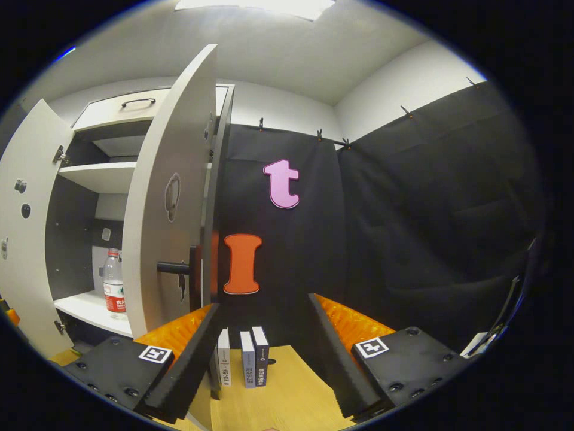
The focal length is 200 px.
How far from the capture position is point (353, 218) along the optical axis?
1.011 m

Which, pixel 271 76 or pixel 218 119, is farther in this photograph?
pixel 271 76

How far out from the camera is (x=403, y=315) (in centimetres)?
64.7

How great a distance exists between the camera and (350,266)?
0.958 metres

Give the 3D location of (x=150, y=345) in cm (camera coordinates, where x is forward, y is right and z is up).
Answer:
(5.9, -6.9, -7.9)

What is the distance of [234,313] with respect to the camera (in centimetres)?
77.4

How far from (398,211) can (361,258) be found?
1.081 feet

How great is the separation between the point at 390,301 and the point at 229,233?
33.75 inches

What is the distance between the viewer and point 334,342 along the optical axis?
0.253 ft

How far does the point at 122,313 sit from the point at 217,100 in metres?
0.751

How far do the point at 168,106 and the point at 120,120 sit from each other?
1.393 feet

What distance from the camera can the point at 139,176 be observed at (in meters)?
0.102

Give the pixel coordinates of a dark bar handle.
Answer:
[176,268]

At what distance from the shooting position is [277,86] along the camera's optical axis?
5.832 ft

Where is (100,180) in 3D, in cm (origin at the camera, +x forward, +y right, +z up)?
(34.8, -53.6, 12.6)

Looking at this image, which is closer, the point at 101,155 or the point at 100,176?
the point at 100,176

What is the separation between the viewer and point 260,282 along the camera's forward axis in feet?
2.775

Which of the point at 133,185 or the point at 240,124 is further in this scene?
the point at 240,124
